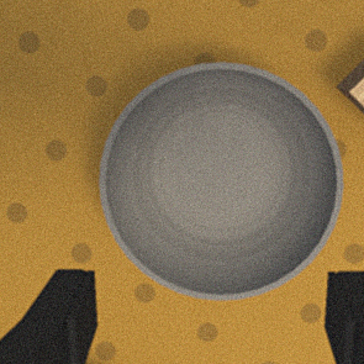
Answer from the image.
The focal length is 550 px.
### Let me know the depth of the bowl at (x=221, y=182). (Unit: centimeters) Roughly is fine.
29

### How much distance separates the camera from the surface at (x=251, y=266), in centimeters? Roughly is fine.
28

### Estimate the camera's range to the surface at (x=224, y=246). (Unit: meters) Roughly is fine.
0.29

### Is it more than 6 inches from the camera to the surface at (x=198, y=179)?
Yep

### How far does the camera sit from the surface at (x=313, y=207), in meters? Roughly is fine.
0.27

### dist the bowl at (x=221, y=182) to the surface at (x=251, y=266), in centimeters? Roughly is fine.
4

